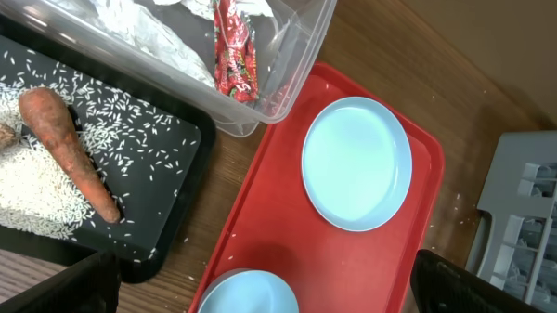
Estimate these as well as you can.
How far off are the gripper fingertips from the carrot at (43, 110)?

around 11.0 in

Could you estimate how far the black tray at (64, 252) is from the fingertips of the gripper?

around 11.4 in

How far in front of the end effector tip, along its axis, is the blue bowl at (247, 297)?

around 7.2 in

Please report the distance between the lens and the red wrapper at (235, 73).

around 14.1 in

Which direction, left or right, aligns the end effector with the red wrapper at (235, 73)?

left

Should the TCP slide left or right to align with the blue bowl at (247, 297)?

left

Teleop check: in the wrist view, should I jog up or down to line up with the blue bowl at (247, 297), and how far?

9.5 in down

